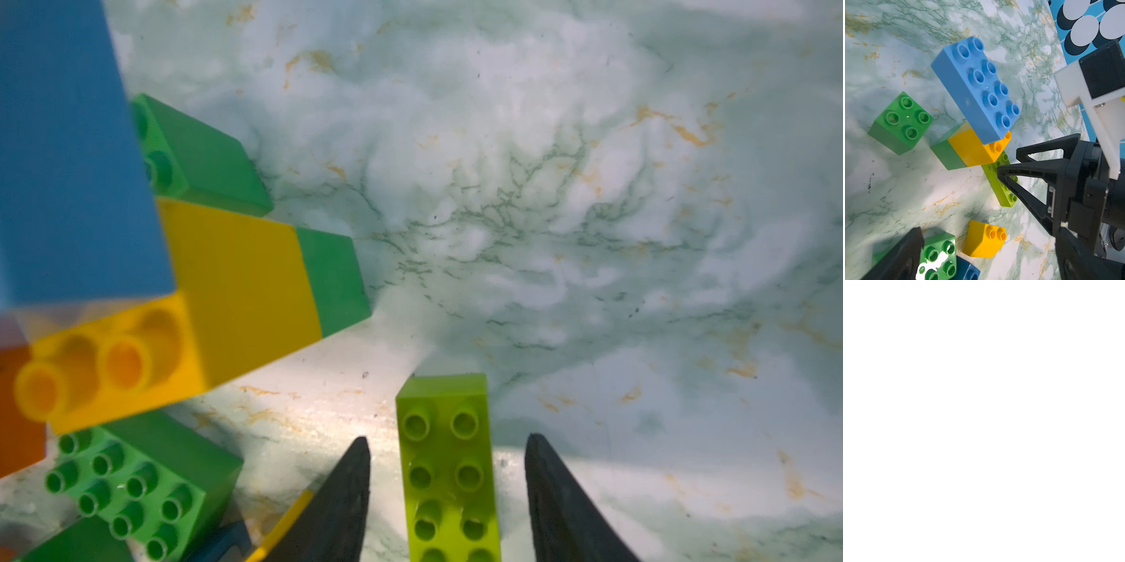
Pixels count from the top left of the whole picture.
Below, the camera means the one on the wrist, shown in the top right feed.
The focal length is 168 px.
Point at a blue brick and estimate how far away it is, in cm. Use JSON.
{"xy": [976, 85], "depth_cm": 10.3}
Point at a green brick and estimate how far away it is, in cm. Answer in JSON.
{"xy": [945, 156], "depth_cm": 17.0}
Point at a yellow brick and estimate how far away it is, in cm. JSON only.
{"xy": [971, 151], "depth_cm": 14.1}
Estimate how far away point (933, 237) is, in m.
0.161
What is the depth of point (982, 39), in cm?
26.8
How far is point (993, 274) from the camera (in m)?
0.202
